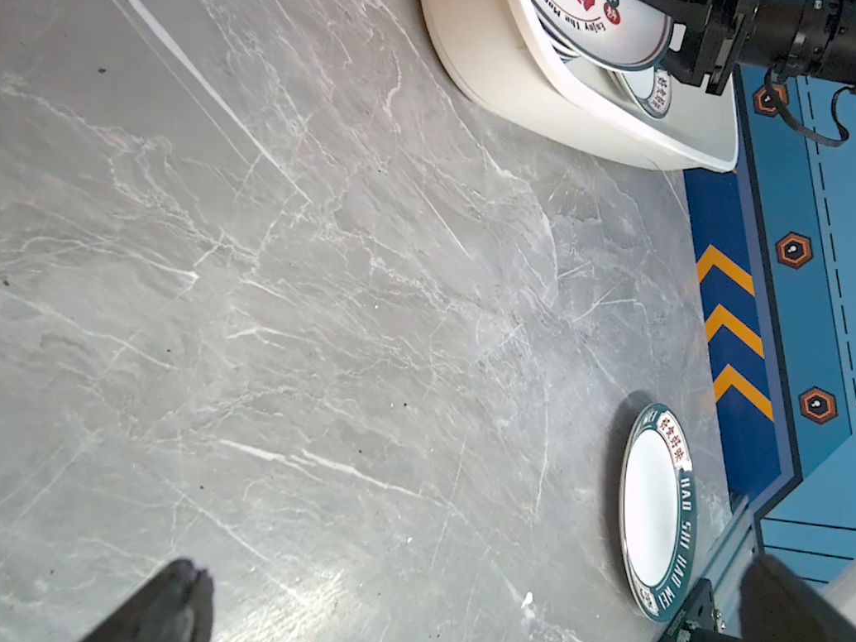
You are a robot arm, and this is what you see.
fingertip centering move for the plastic bin at column 475, row 45	right 0.5 centimetres, up 5.2 centimetres
gripper advance to level with the plastic bin at column 475, row 45	30.1 centimetres
